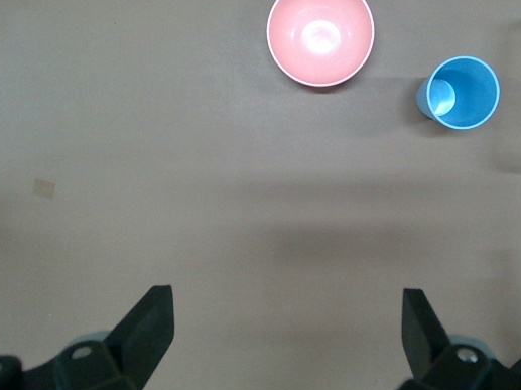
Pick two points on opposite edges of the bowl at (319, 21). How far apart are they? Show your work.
Real span ≈ 13.8 cm
Edges: (267, 31), (374, 31)
Apparent span = 374 - 267 = 107 px
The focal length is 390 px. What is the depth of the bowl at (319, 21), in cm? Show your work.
Depth = focal length * real span / apparent span = 390 * 13.8 / 107 = 50.3 cm
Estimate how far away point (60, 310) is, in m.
0.583
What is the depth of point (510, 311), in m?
0.580
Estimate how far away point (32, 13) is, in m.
0.542
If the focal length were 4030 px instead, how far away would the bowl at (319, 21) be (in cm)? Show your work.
Depth = focal length * real span / apparent span = 4030 * 13.8 / 107 = 519.8 cm
